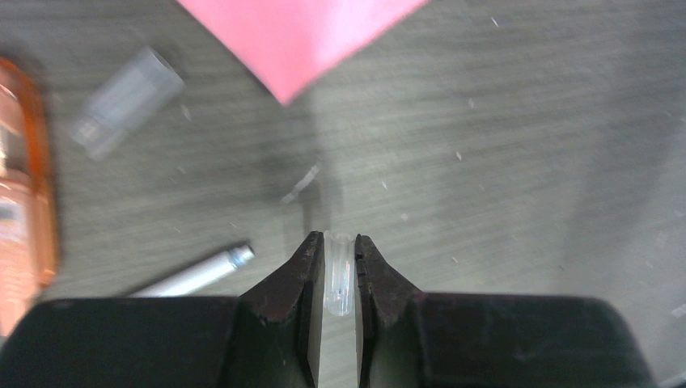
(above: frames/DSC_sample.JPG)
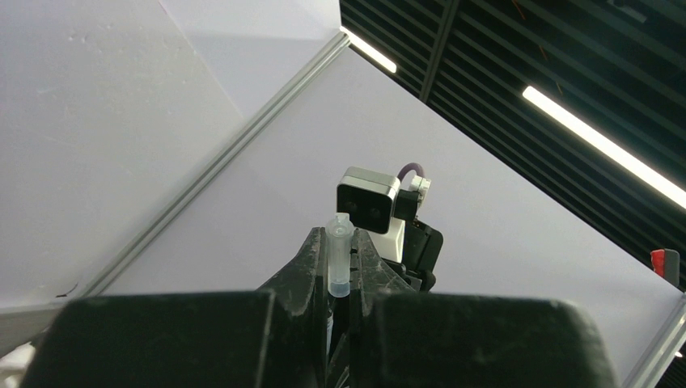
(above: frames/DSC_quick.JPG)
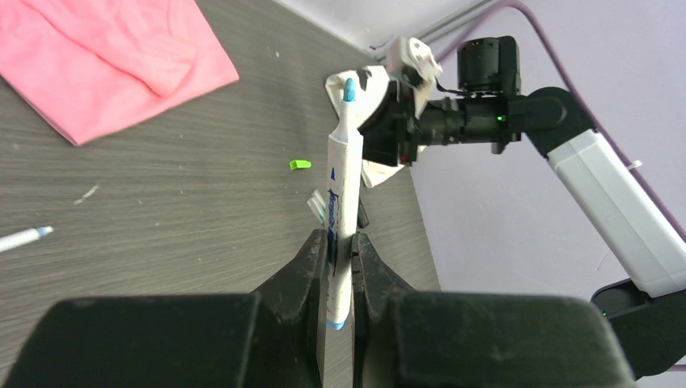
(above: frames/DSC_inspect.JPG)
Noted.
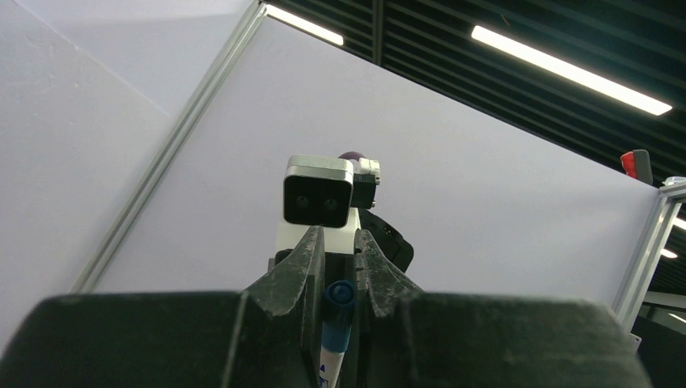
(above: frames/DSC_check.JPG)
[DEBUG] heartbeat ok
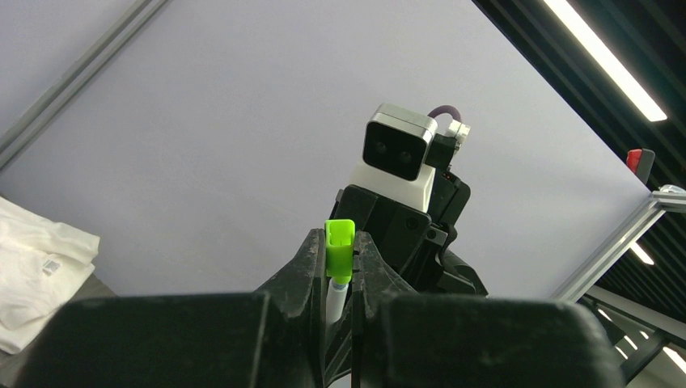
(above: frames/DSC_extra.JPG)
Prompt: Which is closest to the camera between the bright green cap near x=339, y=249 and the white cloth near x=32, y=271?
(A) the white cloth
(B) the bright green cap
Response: B

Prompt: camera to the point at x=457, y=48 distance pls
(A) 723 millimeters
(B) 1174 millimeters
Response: A

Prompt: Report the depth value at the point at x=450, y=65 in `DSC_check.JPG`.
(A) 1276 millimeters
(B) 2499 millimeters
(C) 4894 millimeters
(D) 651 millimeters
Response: B

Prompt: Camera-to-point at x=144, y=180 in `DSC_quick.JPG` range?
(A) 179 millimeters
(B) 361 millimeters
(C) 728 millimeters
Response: C

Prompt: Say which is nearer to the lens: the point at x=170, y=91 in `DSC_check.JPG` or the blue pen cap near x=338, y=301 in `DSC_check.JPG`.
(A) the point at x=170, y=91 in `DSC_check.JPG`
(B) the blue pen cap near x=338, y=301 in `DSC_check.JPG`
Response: B

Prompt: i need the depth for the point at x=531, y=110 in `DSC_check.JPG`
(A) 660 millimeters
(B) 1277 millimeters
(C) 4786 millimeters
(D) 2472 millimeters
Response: D

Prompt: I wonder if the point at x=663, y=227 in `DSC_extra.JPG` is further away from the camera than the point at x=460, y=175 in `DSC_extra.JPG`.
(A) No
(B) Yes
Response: B

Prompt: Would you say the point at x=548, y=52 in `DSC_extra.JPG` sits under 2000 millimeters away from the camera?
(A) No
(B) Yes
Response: B

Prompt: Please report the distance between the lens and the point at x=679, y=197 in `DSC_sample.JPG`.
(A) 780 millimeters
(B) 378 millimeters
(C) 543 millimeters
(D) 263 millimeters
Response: D

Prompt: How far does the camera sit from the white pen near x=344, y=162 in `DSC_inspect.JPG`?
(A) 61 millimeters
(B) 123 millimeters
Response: B

